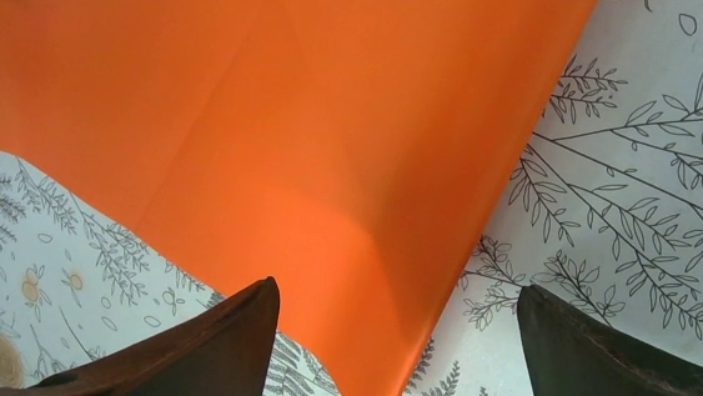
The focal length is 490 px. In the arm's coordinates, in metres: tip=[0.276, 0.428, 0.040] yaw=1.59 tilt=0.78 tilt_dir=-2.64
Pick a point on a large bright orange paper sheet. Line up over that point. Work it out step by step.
Large bright orange paper sheet: pixel (306, 109)
Spot straight below the gripper: (423, 276)
Offset right in the image ~ -0.046 m
Offset up in the image ~ 0.057 m
Image right, in the arm's axes = (cos(yaw), sin(yaw)) = (cos(1.59), sin(1.59)) = (-0.019, 1.000)
Image up, in the arm's axes = (-sin(yaw), cos(yaw)) = (-1.000, -0.019)
Move = offset right * image right + offset up * image up = -0.046 * (-0.019, 1.000) + 0.057 * (-1.000, -0.019) = (-0.056, -0.047) m
Target = tip + move = (0.276, 0.428) + (-0.056, -0.047) = (0.220, 0.381) m
Length of the move = sqrt((-0.056)**2 + (-0.047)**2) = 0.073 m
Lined up to begin with (within 0.02 m)? 0.073 >= 0.02, so no
